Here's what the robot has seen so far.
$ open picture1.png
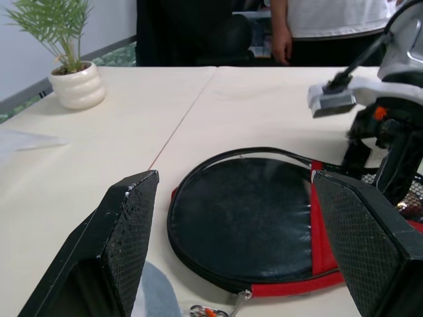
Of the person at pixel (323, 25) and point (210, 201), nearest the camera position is point (210, 201).
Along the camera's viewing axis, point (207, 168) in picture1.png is 13.5 inches out.
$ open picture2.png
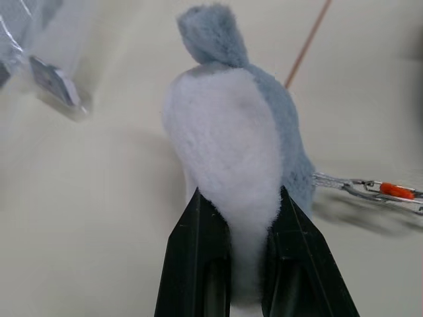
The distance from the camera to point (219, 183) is 2.7 inches.
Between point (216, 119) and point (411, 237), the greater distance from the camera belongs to point (411, 237).
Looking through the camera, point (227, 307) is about 2.6 inches away.
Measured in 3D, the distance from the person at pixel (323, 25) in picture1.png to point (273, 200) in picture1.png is 31.4 inches.
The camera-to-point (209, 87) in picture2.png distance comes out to 2.9 inches.
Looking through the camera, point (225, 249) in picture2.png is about 2.3 inches away.
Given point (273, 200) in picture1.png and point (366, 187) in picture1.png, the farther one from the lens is point (273, 200) in picture1.png.
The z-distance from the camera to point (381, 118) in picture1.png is 9.4 inches.
